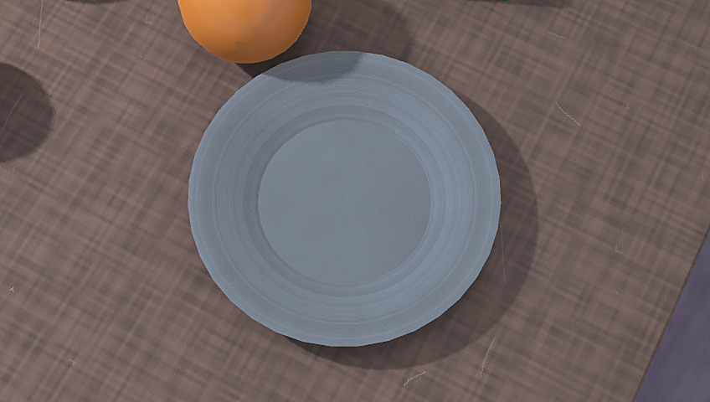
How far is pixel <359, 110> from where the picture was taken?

Around 62.4 centimetres

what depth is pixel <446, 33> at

Around 64.8 centimetres

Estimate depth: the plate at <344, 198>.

Around 61.0 centimetres

